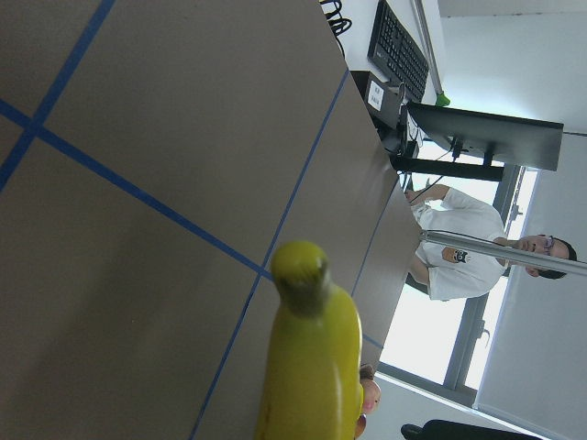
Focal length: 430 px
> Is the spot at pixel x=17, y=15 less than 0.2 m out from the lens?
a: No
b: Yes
a
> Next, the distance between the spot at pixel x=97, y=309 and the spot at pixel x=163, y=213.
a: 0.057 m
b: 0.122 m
b
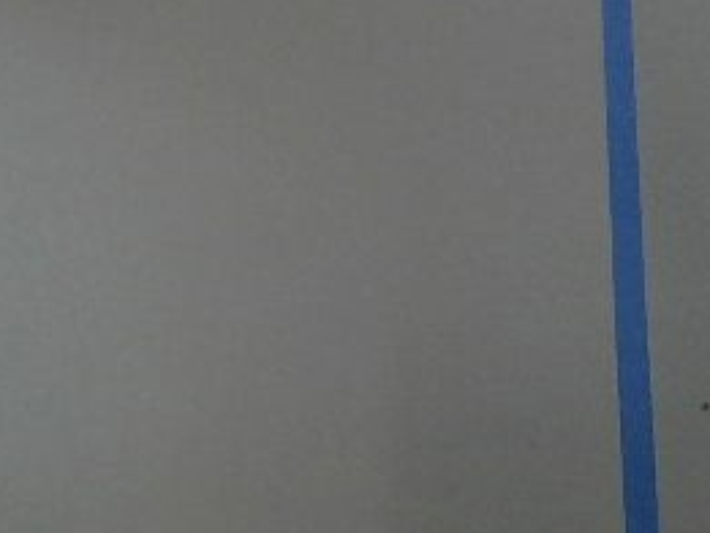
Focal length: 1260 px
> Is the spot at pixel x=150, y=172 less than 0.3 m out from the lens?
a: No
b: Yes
a
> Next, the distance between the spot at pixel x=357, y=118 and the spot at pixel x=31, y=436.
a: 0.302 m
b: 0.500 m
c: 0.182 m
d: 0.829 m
c
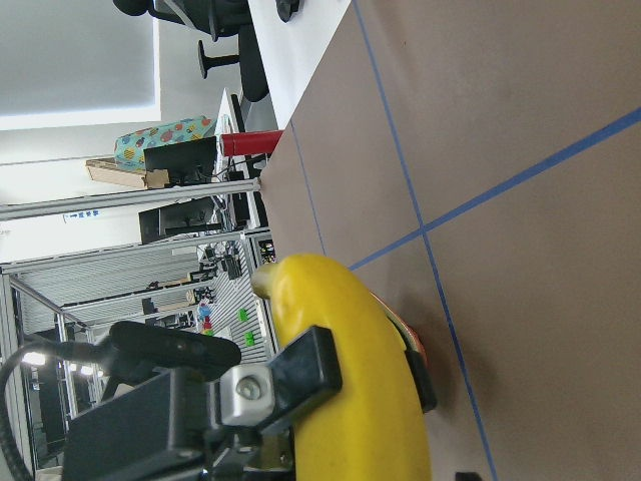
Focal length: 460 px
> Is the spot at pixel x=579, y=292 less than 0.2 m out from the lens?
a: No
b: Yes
a
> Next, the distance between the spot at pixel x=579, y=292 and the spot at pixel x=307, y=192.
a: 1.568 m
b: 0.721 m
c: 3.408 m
b
